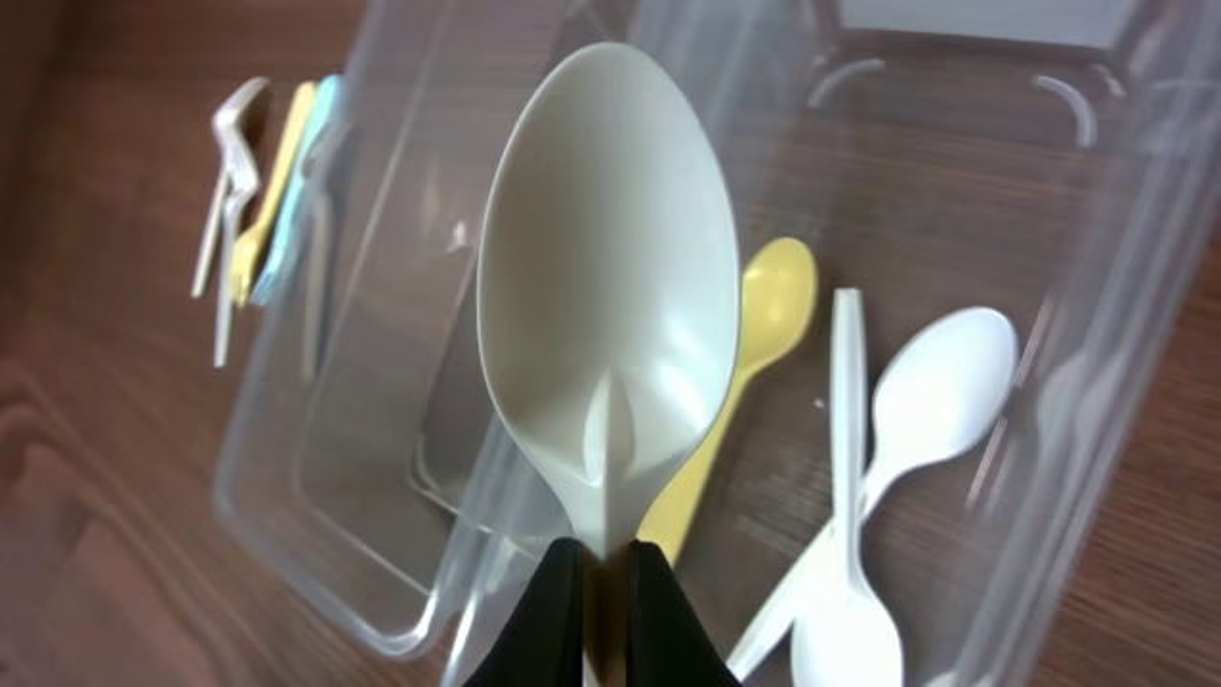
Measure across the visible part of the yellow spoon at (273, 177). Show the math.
True span ≈ 15.2 cm
Edge pixels: (233, 295), (307, 83)
Span in pixels = sqrt((307 - 233)^2 + (295 - 83)^2) = 225 px
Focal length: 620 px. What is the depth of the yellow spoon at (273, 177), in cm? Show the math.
Depth = focal length * true span / span in pixels = 620 * 15.2 / 225 = 41.9 cm
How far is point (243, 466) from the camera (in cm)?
25.9
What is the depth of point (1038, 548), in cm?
20.7
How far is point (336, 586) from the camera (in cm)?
22.2
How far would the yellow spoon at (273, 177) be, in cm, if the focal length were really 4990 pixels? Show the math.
Depth = focal length * true span / span in pixels = 4990 * 15.2 / 225 = 337.1 cm
